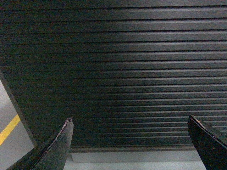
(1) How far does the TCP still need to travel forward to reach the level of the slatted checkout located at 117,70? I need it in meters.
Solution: 0.257
